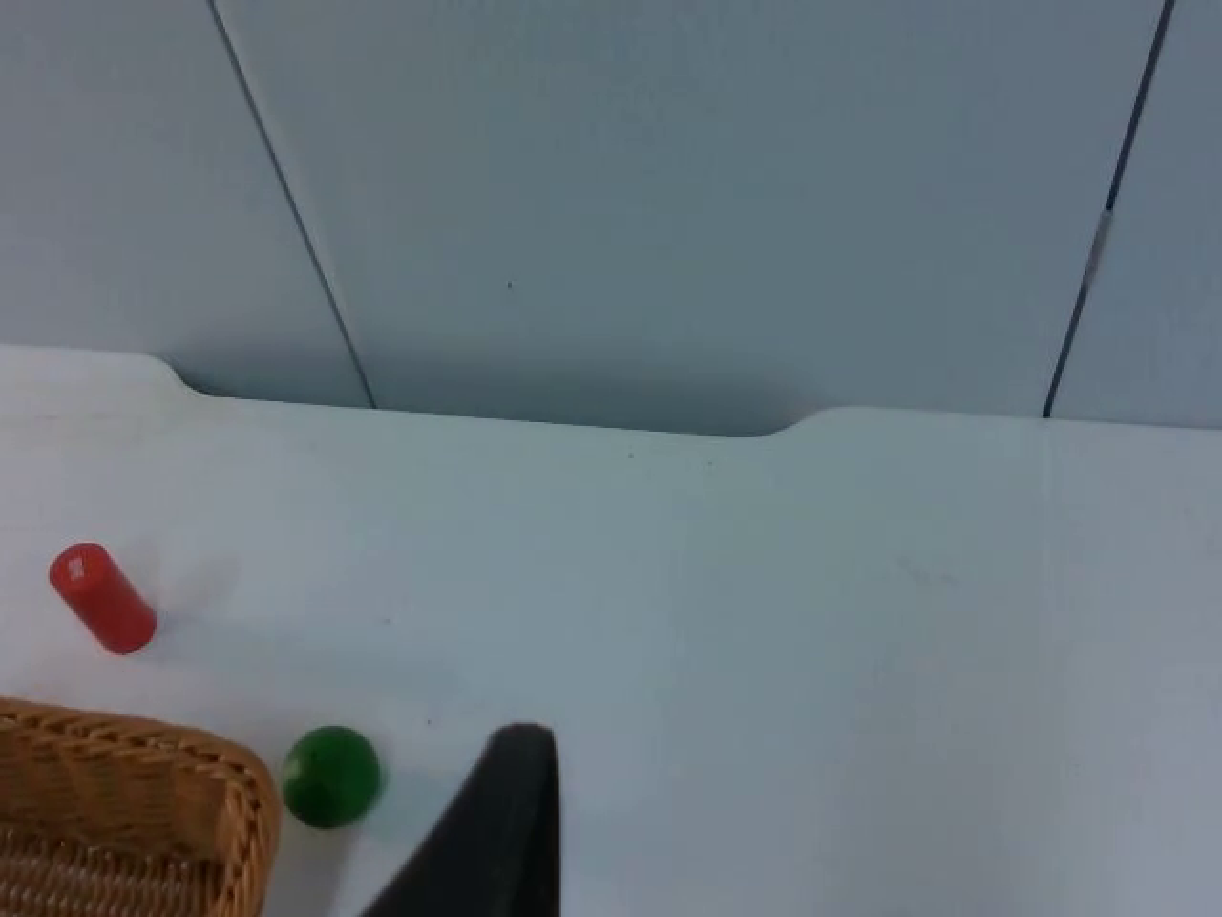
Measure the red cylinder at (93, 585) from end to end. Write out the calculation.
Physical size ≈ 6.6 cm
Opposite edges: (64, 550), (143, 644)
Size in the image = sqrt((143 - 64)^2 + (644 - 550)^2) = 123 px
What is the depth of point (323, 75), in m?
0.547
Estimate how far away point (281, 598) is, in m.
0.620
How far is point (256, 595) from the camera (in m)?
0.624
